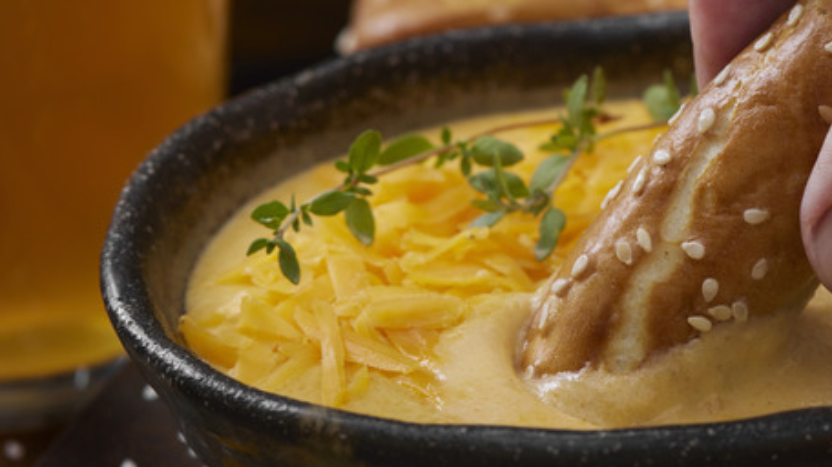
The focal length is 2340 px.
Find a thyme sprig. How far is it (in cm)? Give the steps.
Position in the image: (471, 165)
Endpoints: (249, 245), (676, 110)
Size in the image = sqrt((676 - 249)^2 + (245 - 110)^2) = 448 px
Physical size ≈ 6.8 cm
Distance = focal length * physical size / size in the image = 2340 * 6.8 / 448 = 35.5 cm
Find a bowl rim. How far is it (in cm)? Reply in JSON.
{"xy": [590, 444], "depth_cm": 28.6}
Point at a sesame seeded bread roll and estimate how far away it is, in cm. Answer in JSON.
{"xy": [717, 194], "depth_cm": 31.8}
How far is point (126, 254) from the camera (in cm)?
33.6
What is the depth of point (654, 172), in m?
0.324
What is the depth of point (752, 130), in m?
0.317
